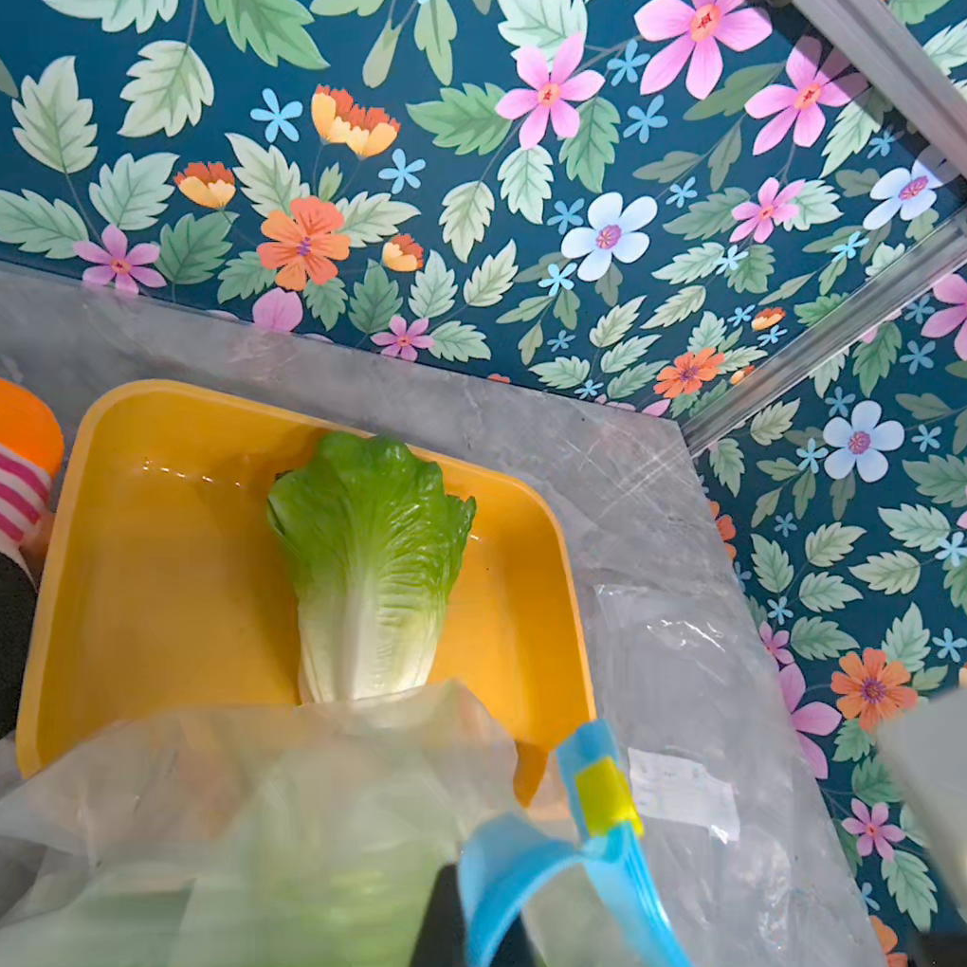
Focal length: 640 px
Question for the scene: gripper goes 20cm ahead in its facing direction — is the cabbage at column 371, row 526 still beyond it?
yes
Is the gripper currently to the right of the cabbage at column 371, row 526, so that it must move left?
yes
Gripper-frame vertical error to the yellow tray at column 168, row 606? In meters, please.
down: 0.133m
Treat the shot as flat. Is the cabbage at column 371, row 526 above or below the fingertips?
above
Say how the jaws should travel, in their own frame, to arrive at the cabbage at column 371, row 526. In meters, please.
left: 0.071m; down: 0.092m; forward: 0.301m
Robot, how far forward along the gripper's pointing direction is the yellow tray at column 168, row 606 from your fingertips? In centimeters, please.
27.8cm
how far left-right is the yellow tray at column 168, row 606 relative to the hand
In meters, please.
left: 0.199m
